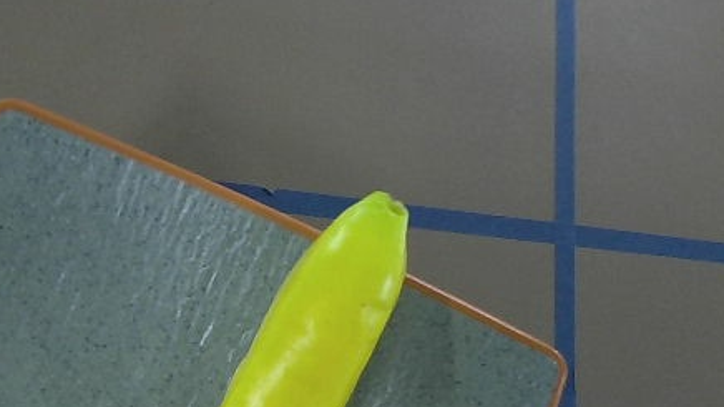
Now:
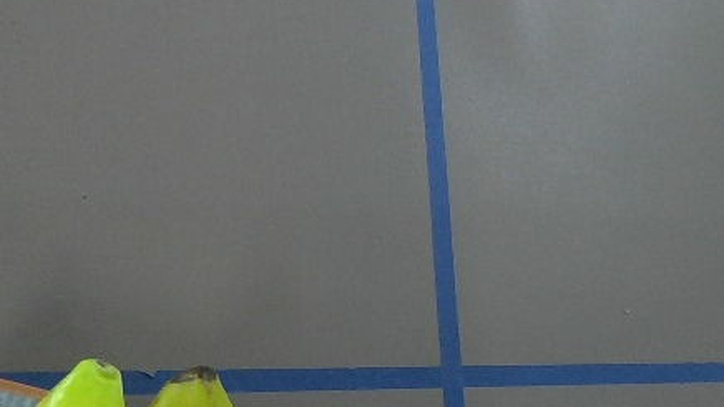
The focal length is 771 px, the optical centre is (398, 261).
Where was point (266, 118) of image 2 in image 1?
out of view
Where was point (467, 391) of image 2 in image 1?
[578, 250]
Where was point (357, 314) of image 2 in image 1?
[477, 160]
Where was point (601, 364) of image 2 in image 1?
[708, 240]
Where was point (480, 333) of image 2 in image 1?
[595, 194]
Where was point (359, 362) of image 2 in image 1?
[475, 208]
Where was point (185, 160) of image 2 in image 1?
out of view
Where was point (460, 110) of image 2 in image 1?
out of view
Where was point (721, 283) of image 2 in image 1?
out of view
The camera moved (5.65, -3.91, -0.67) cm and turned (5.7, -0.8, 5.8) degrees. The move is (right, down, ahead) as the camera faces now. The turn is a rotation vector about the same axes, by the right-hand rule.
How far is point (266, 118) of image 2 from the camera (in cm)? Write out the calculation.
In image 1: out of view, so can't triangulate
Depth by eye: about 37.5 cm
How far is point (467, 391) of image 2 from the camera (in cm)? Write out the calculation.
In image 1: (578, 250)
Lens distortion: small
Corrected for the turn = (578, 250) rotated by (-5.7, 0.8, -5.8) degrees = (592, 308)
Shift in x = 592 - 467 = 125 px
Pixels from centre = 592 - 398 = 194 px
Depth = (focal length * move right - pixels from centre * move ahead) / shift = (771 * 5.65 - 194 * (-0.67)) / 125 = (4356.15 - (-129.98)) / 125 = 4486.13 / 125 = 35.9 cm
